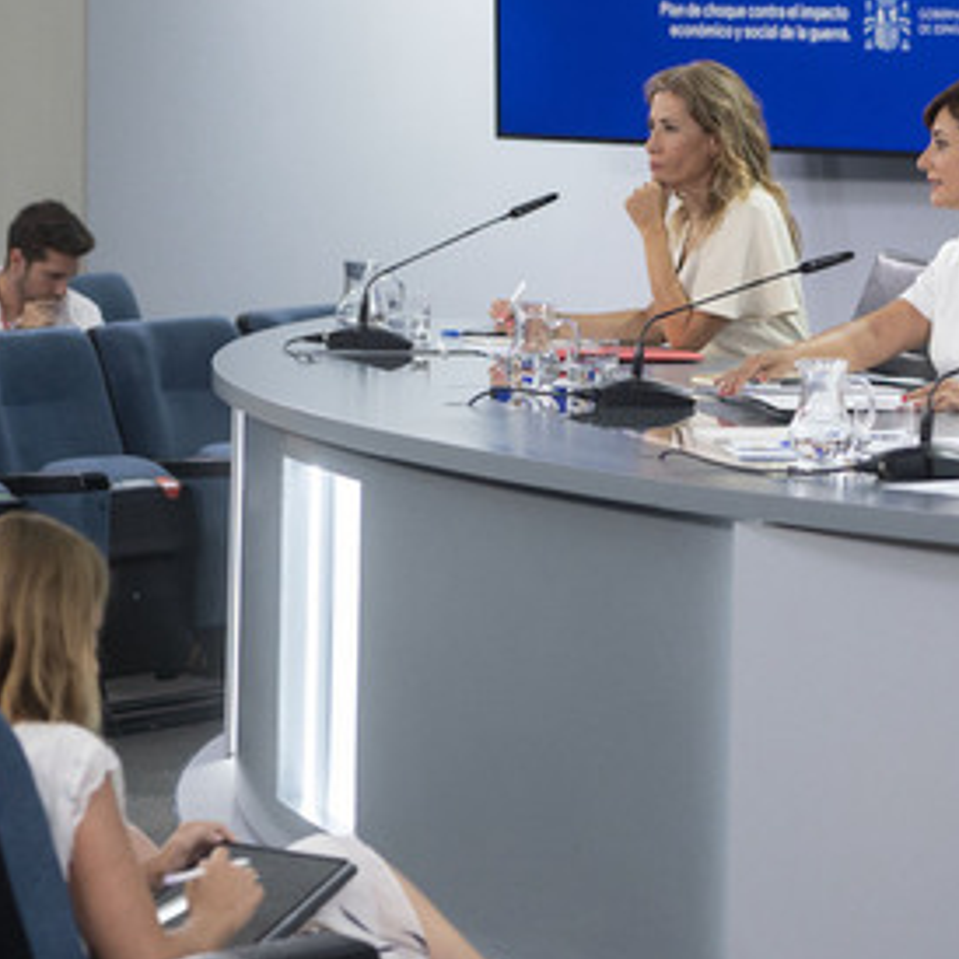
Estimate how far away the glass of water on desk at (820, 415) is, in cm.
432.4
